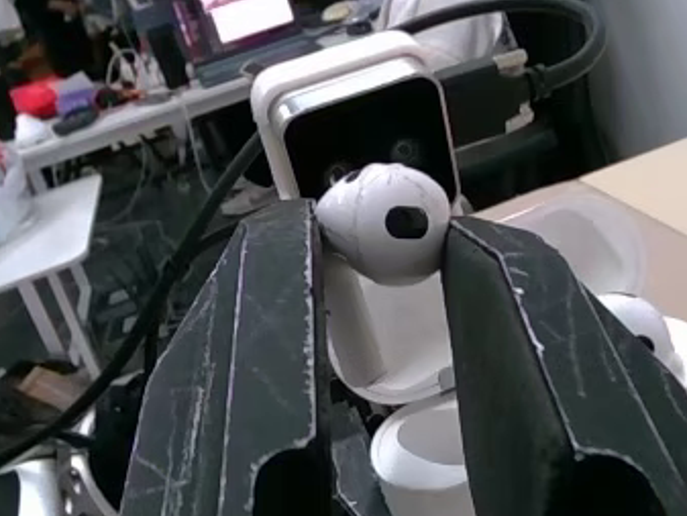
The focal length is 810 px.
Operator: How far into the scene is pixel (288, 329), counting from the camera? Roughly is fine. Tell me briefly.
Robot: The camera sees pixel (288, 329) at a depth of 7 centimetres.
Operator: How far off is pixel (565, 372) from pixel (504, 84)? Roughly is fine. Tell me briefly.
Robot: The distance of pixel (504, 84) from pixel (565, 372) is about 15 centimetres.
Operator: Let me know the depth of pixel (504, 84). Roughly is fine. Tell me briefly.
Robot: Measured from the camera, pixel (504, 84) is 21 centimetres away.
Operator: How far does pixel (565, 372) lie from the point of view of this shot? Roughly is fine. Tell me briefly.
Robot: From the viewpoint of this photo, pixel (565, 372) is 7 centimetres away.
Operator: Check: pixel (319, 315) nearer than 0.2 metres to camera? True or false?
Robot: True
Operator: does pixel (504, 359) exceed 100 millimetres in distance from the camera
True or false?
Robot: False
